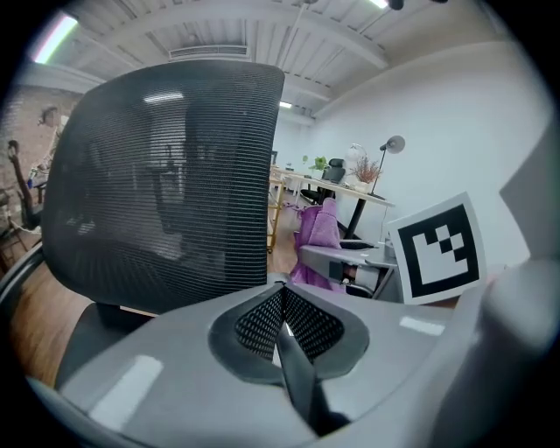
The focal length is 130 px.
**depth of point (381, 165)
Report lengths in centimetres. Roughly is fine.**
142 cm.

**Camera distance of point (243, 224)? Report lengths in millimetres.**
142 mm.

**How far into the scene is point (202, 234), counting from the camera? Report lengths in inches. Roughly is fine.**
5 in.

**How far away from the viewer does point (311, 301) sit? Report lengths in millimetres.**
75 mm.

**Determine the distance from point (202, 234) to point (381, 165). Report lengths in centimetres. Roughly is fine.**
206 cm.

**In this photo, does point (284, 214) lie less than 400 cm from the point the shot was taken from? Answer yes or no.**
Yes.

